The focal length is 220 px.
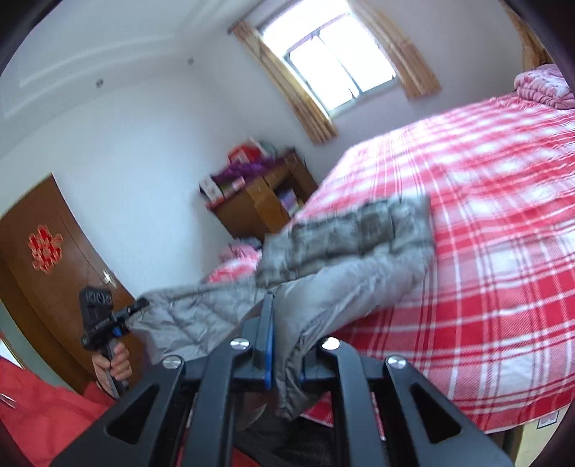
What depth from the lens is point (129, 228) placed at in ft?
5.34

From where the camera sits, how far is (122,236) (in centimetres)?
157.0

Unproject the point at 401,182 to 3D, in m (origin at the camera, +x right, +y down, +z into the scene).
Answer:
(0.384, -0.201, 0.609)

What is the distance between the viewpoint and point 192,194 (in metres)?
2.17

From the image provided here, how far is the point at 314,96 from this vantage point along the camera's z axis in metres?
2.15

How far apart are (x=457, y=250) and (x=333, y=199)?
1.961ft

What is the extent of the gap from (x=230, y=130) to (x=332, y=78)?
1.52 metres

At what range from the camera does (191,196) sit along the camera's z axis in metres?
2.16

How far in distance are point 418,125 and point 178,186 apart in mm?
2204

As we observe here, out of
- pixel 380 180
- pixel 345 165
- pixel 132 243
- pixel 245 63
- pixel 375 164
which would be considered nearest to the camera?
pixel 380 180

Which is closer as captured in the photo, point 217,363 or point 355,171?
point 217,363

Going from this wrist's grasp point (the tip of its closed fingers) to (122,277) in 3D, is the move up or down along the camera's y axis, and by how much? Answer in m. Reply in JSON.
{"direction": "down", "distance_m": 0.233}

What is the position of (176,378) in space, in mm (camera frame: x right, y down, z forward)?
(-37, 47, 61)

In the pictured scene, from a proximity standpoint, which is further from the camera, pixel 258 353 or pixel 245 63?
pixel 245 63

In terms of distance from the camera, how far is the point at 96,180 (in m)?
1.41

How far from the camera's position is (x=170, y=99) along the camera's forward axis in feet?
6.78

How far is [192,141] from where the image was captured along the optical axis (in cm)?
225.2

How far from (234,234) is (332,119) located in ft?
5.76

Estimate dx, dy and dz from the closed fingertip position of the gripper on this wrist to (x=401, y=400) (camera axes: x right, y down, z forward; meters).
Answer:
(0.037, 0.013, -0.080)

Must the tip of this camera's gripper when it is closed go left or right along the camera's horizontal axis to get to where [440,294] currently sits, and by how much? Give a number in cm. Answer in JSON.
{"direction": "right", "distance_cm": 22.3}

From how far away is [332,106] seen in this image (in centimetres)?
218.5

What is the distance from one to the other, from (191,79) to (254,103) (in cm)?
108.0

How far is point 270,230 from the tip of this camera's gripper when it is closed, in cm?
196.0

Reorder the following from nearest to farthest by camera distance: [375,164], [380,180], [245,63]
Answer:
1. [380,180]
2. [375,164]
3. [245,63]

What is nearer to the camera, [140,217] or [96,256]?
[96,256]

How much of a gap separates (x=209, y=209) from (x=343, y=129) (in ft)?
5.82

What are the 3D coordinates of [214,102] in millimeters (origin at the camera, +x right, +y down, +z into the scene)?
(-944, -2036, 2545)
